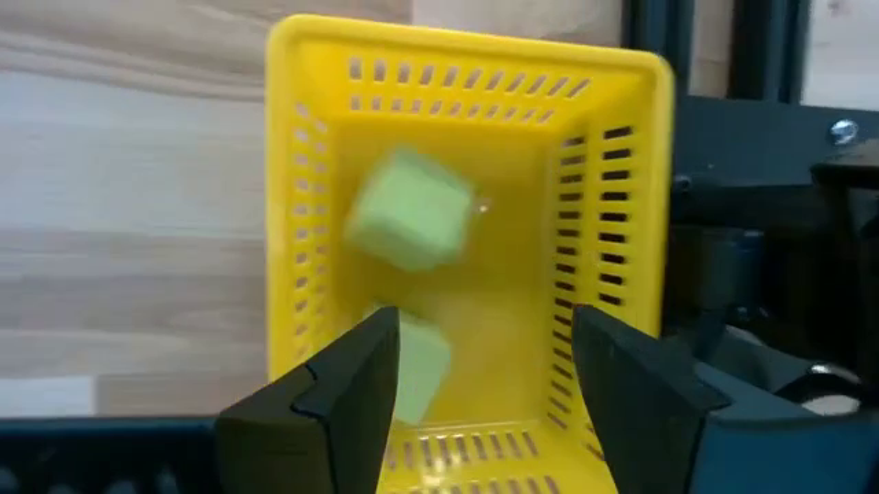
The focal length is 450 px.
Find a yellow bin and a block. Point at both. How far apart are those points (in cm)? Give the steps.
Yellow bin: pixel (539, 115), depth ~ 16.7 cm
Block: pixel (414, 206), depth ~ 14.8 cm
Gap in the image plane ~ 5.8 cm
Depth gap = 16.7 - 14.8 = 1.9 cm
Total distance = sqrt(gap in the image plane**2 + depth gap**2) = sqrt(5.8**2 + 1.9**2) = 6.1 cm
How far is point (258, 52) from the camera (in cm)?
16.1
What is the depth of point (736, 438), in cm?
5.2
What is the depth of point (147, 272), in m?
0.160
